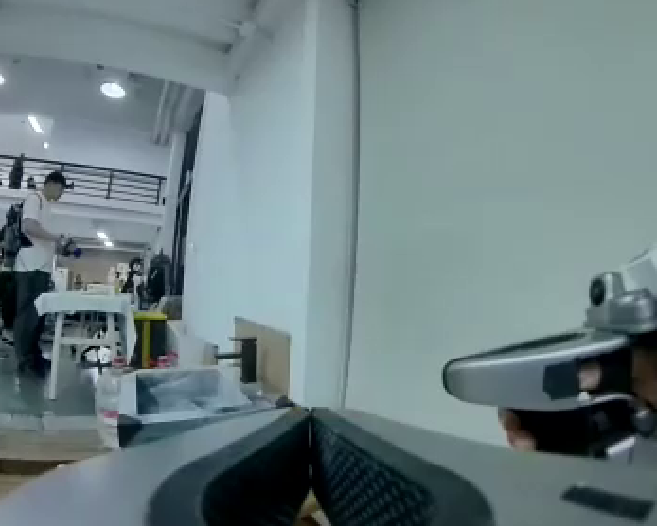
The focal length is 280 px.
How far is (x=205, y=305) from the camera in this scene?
6.505 ft

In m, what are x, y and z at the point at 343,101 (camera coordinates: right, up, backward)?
(0.066, 0.632, -1.028)

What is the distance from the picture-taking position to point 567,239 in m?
0.51

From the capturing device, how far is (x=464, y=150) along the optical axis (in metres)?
0.71

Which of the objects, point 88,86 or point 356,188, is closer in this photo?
point 356,188

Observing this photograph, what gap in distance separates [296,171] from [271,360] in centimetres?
72.4

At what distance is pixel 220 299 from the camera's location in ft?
5.48

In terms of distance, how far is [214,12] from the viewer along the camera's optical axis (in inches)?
56.39

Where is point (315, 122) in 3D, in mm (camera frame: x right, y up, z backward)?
(-42, 503, -953)

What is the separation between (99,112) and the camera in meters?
4.93

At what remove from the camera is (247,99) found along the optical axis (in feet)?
5.43

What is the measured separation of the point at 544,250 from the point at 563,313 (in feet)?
0.45

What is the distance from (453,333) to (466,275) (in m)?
0.15

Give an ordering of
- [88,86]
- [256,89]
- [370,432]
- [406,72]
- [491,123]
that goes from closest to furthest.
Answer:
[370,432] < [491,123] < [406,72] < [256,89] < [88,86]

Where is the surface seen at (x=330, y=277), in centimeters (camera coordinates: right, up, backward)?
(0.7, -4.7, -94.6)

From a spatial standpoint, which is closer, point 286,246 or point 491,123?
point 491,123

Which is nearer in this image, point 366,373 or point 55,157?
point 366,373

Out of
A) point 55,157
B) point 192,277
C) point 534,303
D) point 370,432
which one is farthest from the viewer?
point 55,157

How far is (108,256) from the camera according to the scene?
5673mm

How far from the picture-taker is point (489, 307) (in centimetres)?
63.4

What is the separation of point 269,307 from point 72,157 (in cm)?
743.2

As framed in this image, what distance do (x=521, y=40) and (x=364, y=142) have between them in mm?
604

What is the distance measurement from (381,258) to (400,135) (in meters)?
0.41
